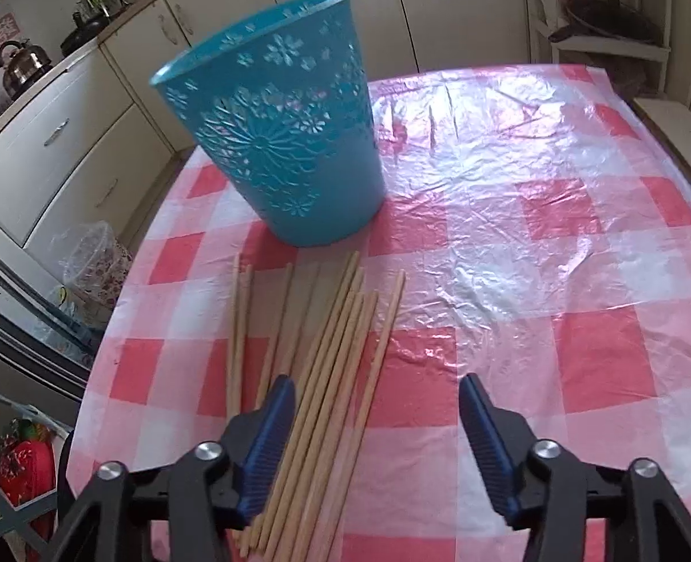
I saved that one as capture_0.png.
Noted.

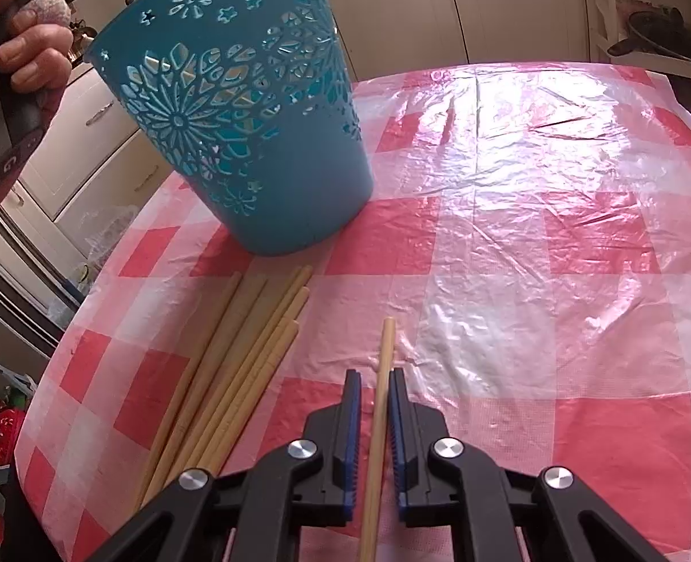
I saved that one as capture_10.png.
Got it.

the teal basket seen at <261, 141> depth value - 14.6 centimetres.
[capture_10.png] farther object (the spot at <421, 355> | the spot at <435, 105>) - The spot at <435, 105>.
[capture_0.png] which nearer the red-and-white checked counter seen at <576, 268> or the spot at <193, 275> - The red-and-white checked counter seen at <576, 268>.
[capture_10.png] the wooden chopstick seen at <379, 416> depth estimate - 11.7 centimetres.
